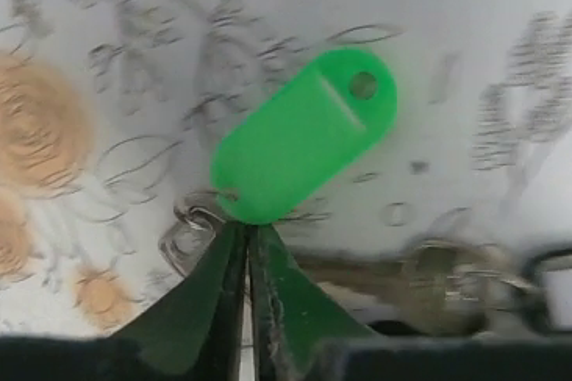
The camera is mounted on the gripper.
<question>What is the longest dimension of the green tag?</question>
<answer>It comes to about 5 cm.</answer>
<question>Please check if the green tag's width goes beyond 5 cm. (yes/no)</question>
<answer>no</answer>
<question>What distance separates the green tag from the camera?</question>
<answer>The depth is 13 cm.</answer>
